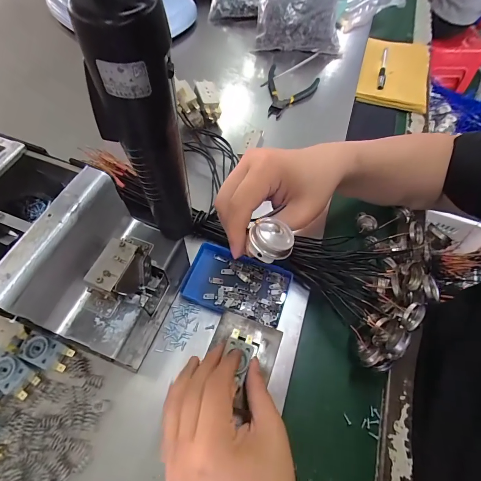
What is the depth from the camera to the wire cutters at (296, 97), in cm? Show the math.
Opposite edges: (267, 117), (319, 78)
True span across the view ≈ 11.1 cm
Span in the image = √((319 − 267)² + (117 − 78)²) = 65 px
Focal length ≈ 300 px
Distance from the camera = focal length × true span / span in the image = 300 × 11.1 / 65 = 51.2 cm
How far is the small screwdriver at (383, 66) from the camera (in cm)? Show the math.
Opposite edges: (386, 47), (380, 90)
True span across the view ≈ 8.4 cm
Span in the image = √((386 − 380)² + (90 − 47)²) = 43 px
Distance from the camera = focal length × true span / span in the image = 300 × 8.4 / 43 = 58.6 cm
